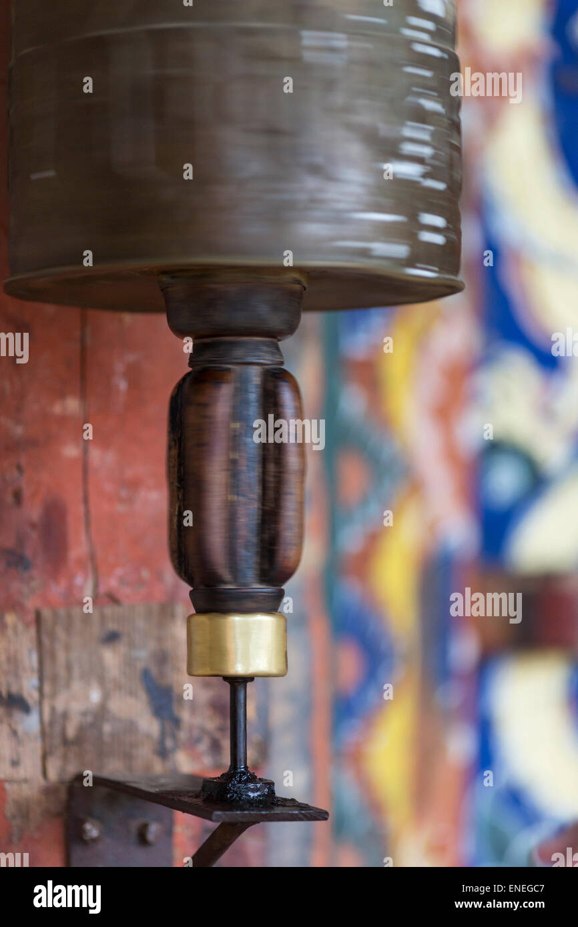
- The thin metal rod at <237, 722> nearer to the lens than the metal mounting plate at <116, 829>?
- yes
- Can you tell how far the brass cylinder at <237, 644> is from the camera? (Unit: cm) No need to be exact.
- about 90 cm
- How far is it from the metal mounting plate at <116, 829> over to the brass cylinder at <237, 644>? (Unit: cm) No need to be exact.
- about 21 cm
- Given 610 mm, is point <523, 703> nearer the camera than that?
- no
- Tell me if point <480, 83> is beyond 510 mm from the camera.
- yes
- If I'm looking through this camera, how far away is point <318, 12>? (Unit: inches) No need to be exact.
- about 34 in
